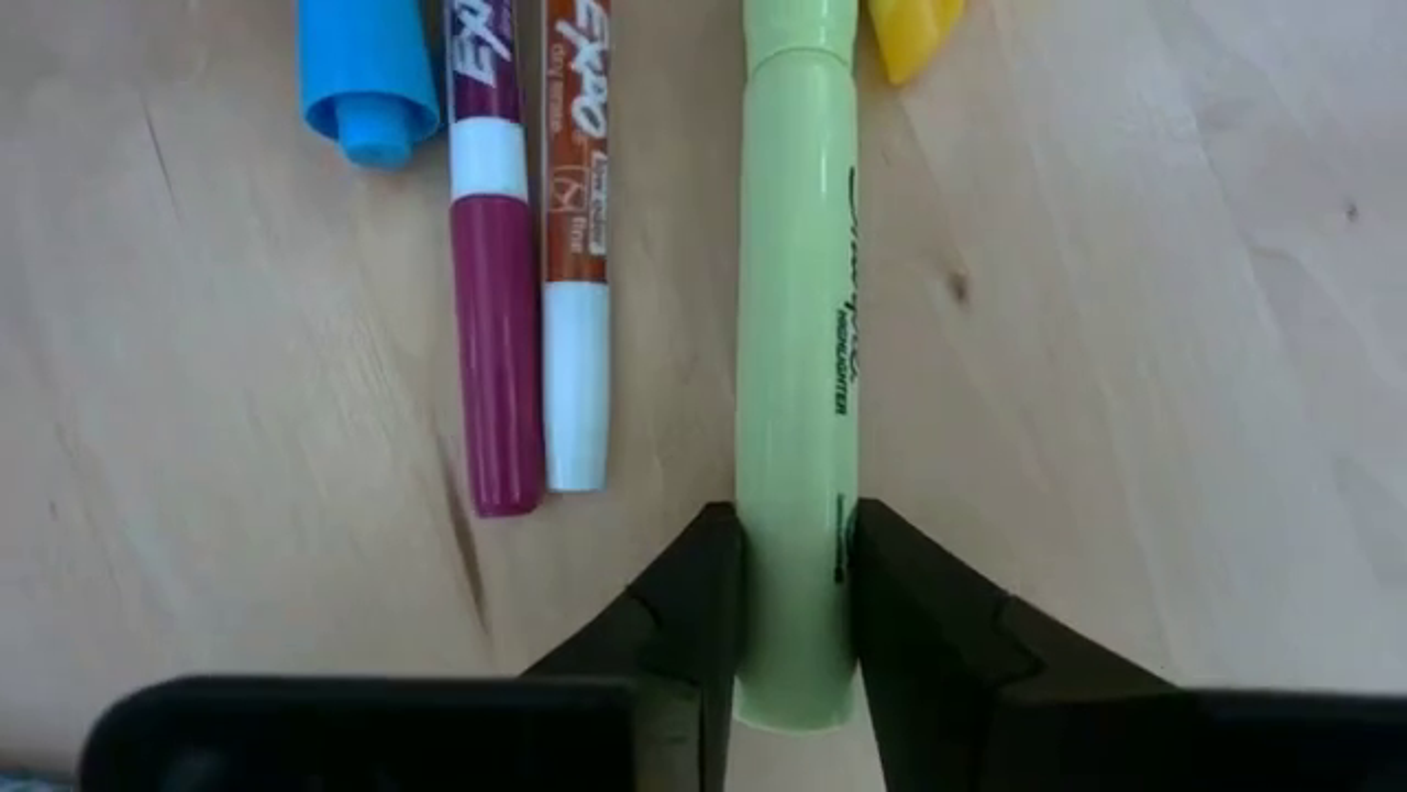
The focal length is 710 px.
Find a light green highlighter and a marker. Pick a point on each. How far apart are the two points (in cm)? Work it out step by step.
Light green highlighter: at (799, 328), depth: about 9.6 cm
Marker: at (491, 216), depth: about 10.4 cm
Difference in the image plane: about 4.7 cm
Depth difference = 10.4 - 9.6 = 0.8 cm
Distance = sqrt(difference in the image plane^2 + depth difference^2) = sqrt(4.7^2 + 0.8^2) = 4.8 cm
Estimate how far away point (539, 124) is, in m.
0.12
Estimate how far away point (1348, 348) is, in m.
0.12
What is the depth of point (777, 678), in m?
0.09
